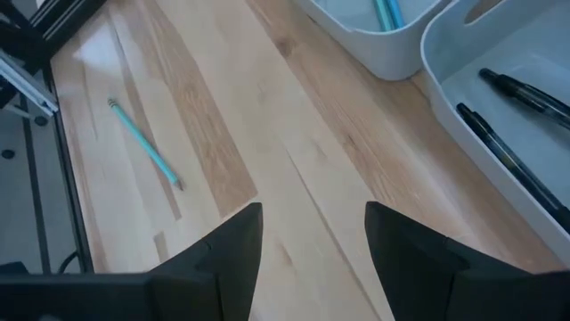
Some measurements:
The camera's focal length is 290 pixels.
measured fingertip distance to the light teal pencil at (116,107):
0.363 m
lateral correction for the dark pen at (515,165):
right
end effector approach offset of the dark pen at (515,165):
0.081 m
